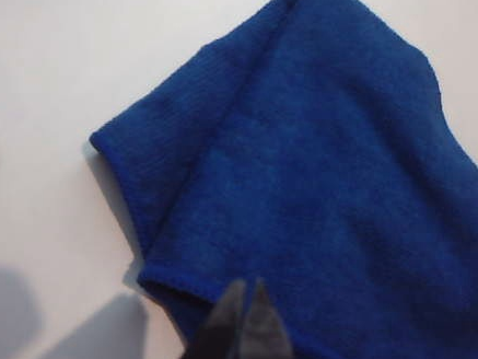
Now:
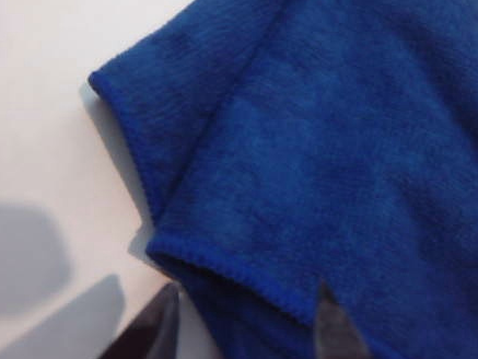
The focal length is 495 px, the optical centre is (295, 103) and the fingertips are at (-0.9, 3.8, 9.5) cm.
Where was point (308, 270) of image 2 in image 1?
[272, 291]
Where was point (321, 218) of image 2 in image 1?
[283, 248]
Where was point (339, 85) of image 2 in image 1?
[299, 136]
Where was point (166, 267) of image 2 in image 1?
[155, 294]
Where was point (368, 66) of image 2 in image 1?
[322, 119]
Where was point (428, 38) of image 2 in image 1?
[371, 95]
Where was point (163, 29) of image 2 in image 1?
[151, 94]
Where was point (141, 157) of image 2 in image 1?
[132, 201]
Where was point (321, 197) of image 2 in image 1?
[283, 231]
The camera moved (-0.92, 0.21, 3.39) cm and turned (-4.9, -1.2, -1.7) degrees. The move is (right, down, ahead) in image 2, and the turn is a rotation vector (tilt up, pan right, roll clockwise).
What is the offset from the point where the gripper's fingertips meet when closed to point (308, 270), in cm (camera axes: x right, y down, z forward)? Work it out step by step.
Match in image 1: (272, 291)
Lens distortion: small
Without the rotation = (272, 291) rotated by (4.9, 1.2, 1.7) degrees = (278, 243)
Shift in x = 278 - 308 = -30 px
Pixels from centre = 278 - 295 = -17 px
Depth = (focal length * move right - pixels from centre * move ahead) / shift = (495 * (-0.92) - (-17) * 3.39) / (-30) = (-455.4 - (-57.63)) / (-30) = -397.77 / (-30) = 13.3 cm
Right of the camera = (x - centre x) * depth / focal length = (308 - 295) * 13.3 / 495 = 0.3 cm
Down from the camera = (y - centre y) * depth / focal length = (270 - 103) * 13.3 / 495 = 4.5 cm
Offset = (right, down, depth) - fingertips = (0.3, 4.5, 13.3) - (-0.9, 3.8, 9.5) = (1.2, 0.7, 3.8) cm
Would the fingertips close on that exact spot? no
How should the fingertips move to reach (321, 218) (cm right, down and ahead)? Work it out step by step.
Match in image 1: (283, 248)
Lens distortion: small
Without the rotation = (283, 248) rotated by (4.9, 1.2, 1.7) degrees = (290, 203)
Shift in x = 290 - 321 = -31 px
Pixels from centre = 290 - 295 = -5 px
Depth = (focal length * move right - pixels from centre * move ahead) / shift = (495 * (-0.92) - (-5) * 3.39) / (-31) = (-455.4 - (-16.95)) / (-31) = -438.45 / (-31) = 14.1 cm
Right of the camera = (x - centre x) * depth / focal length = (321 - 295) * 14.1 / 495 = 0.7 cm
Down from the camera = (y - centre y) * depth / focal length = (218 - 103) * 14.1 / 495 = 3.3 cm
Offset = (right, down, depth) - fingertips = (0.7, 3.3, 14.1) - (-0.9, 3.8, 9.5) = (1.6, -0.5, 4.6) cm
Would the fingertips close on that exact spot? no
